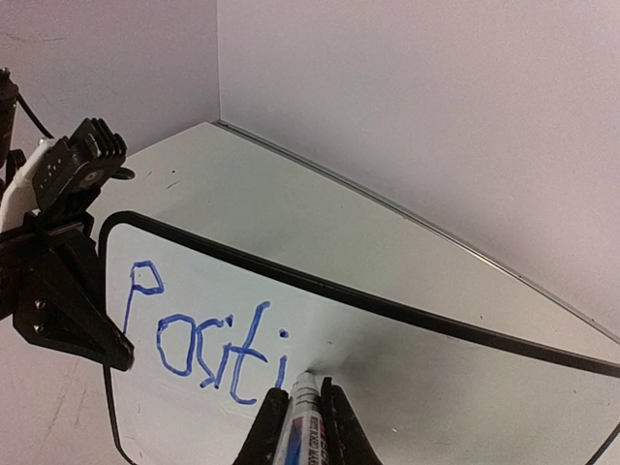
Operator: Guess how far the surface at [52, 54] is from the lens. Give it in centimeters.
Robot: The depth is 37.3 cm.
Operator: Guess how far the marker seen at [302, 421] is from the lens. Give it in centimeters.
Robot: Depth: 7.1 cm.
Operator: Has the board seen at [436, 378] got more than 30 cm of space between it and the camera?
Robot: No.
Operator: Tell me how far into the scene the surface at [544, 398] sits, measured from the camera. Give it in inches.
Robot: Approximately 4.4 in.
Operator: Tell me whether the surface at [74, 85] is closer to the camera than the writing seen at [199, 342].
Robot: No.
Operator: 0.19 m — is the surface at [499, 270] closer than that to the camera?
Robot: No.
